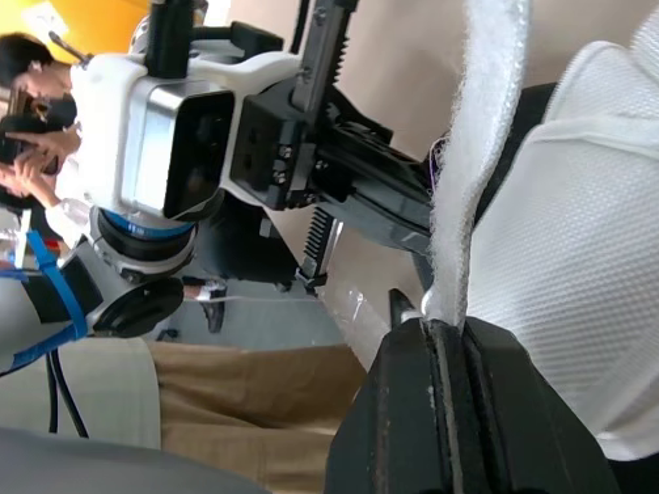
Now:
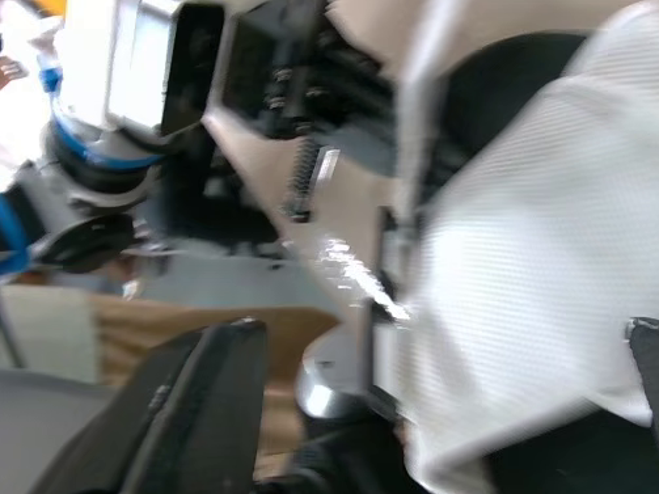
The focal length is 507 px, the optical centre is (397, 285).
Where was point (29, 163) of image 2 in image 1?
[84, 237]
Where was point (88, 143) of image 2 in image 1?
[129, 217]
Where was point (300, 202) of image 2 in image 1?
[316, 266]
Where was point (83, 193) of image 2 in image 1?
[130, 263]
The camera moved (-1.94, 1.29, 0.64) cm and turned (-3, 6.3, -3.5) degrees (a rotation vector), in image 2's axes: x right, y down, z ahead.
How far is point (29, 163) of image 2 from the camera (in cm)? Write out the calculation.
Match in image 1: (84, 237)
Lens distortion: too large to triangulate
Depth by eye ≈ 28.1 cm
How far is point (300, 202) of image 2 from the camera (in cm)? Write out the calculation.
Match in image 1: (316, 266)
Lens distortion: small
Corrected for the turn = (316, 266) rotated by (3, -6.3, 3.5) degrees = (259, 232)
Shift in x = 259 - 300 = -41 px
Pixels from centre = 259 - 397 = -138 px
Depth = (focal length × move right - pixels from centre × move ahead) / shift = (507 × (-1.94) - (-138) × 0.64) / (-41) = (-983.58 - (-88.32)) / (-41) = -895.26 / (-41) = 21.8 cm
